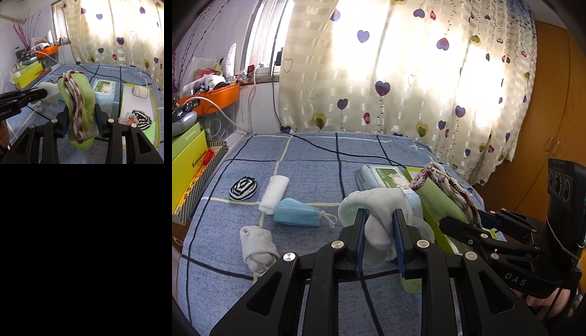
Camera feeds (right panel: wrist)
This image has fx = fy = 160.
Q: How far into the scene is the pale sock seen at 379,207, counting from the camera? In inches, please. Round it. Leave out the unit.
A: 4
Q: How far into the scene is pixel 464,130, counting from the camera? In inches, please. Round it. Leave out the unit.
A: 30
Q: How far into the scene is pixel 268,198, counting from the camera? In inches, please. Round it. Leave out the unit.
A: 10
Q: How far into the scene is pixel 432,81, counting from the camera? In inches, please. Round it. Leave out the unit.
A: 23
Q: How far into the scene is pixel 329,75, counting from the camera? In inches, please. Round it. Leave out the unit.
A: 18
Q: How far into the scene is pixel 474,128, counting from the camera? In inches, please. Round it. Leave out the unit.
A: 29
